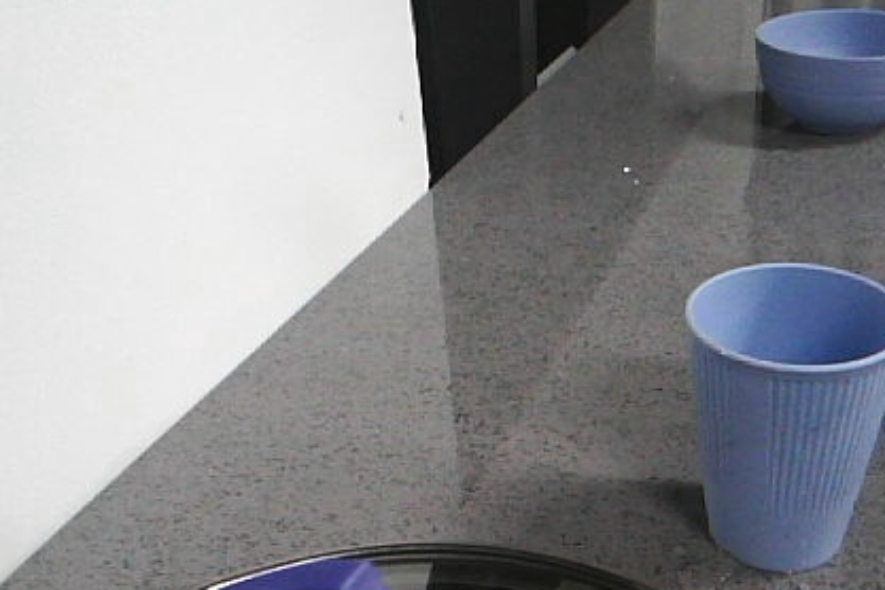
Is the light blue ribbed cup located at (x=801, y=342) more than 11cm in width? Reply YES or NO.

NO

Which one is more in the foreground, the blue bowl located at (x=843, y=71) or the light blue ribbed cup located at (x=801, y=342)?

the light blue ribbed cup

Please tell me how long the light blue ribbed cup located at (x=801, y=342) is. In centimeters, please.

approximately 12cm

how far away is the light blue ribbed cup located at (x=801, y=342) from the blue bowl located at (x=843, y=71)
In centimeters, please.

approximately 45cm

